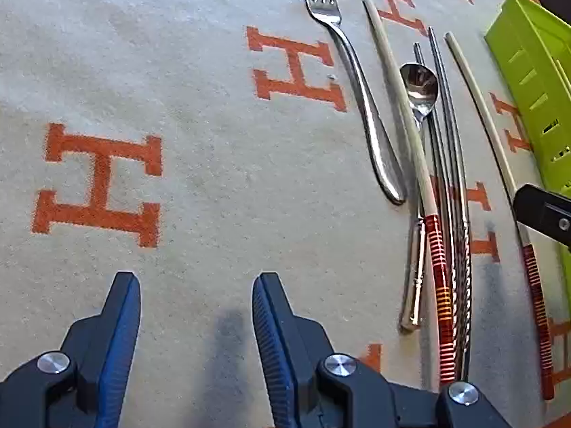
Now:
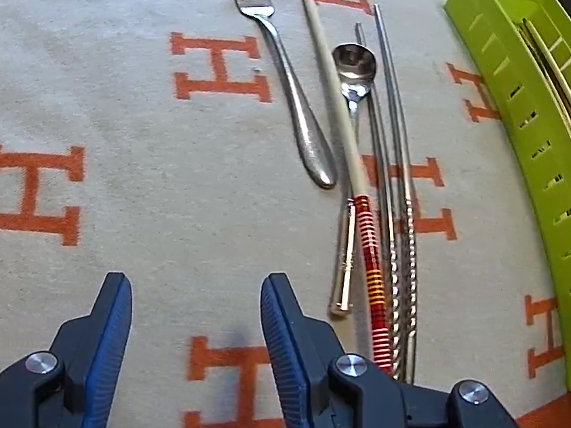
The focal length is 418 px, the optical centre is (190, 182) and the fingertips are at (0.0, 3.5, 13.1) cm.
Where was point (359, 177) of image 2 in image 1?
[429, 196]
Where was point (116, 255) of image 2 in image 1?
[199, 260]
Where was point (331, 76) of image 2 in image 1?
[400, 93]
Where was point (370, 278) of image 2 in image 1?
[440, 295]
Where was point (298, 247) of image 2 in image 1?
[373, 260]
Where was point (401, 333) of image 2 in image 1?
[458, 348]
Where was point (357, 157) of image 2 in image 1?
[426, 175]
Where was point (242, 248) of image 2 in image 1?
[322, 258]
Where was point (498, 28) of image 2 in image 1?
[538, 65]
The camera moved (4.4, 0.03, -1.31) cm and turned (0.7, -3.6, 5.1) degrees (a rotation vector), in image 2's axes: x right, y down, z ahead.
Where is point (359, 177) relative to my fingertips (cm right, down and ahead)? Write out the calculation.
Match in image 1: (429, 196)
Lens distortion: too large to triangulate
Depth by eye ≈ 16.9 cm
Right of the camera ≈ 7.3 cm
Down from the camera ≈ -0.2 cm
Offset = (right, down, depth) − fingertips = (7.3, -0.2, 16.9) − (0.0, 3.5, 13.1) = (7.3, -3.7, 3.8) cm
Would the fingertips close on that exact spot? no
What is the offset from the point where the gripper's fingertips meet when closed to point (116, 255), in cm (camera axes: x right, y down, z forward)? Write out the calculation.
Match in image 1: (199, 260)
Lens distortion: small
Corrected for the turn = (199, 260) rotated by (-0.7, 3.6, -5.1) degrees = (233, 263)
Disparity in x = 233 − 116 = 117 px
Pixels from centre = 233 − 190 = 43 px
Depth = (focal length × move right − pixels from centre × move ahead) ÷ disparity = (418 × 4.4 − 43 × (-1.31)) ÷ 117 = (1839.2 − (-56.33)) ÷ 117 = 1895.53 ÷ 117 = 16.2 cm
Right of the camera = (x − centre x) × depth ÷ focal length = (116 − 190) × 16.2 ÷ 418 = -2.9 cm
Down from the camera = (y − centre y) × depth ÷ focal length = (255 − 182) × 16.2 ÷ 418 = 2.8 cm
Offset = (right, down, depth) − fingertips = (-2.9, 2.8, 16.2) − (0.0, 3.5, 13.1) = (-2.9, -0.7, 3.1) cm
Would the fingertips close on that exact spot? no
